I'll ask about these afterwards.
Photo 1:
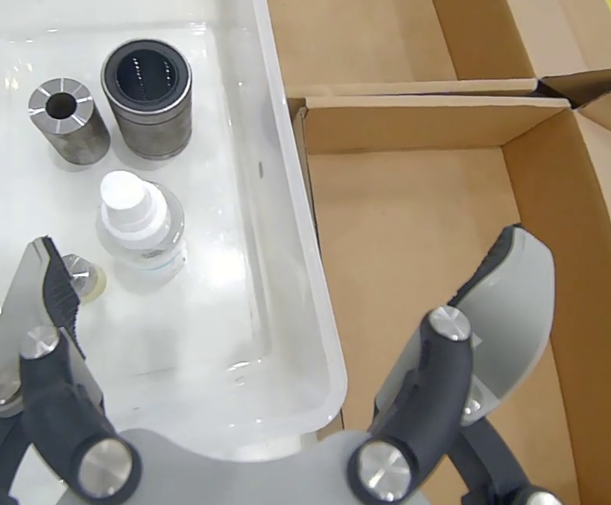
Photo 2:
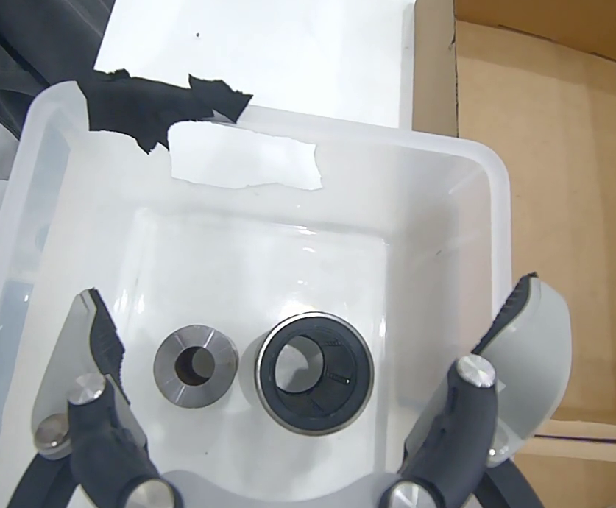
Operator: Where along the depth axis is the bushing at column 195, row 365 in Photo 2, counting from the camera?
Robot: Approximately 16.5 centimetres
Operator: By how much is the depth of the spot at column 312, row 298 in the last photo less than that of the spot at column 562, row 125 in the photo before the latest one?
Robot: 6.2 centimetres
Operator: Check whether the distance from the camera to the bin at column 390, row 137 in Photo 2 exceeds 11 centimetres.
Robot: Yes
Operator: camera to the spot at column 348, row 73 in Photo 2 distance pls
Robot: Approximately 27.4 centimetres
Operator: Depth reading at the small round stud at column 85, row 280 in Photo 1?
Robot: Approximately 20.1 centimetres
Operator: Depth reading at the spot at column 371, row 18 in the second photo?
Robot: Approximately 29.1 centimetres
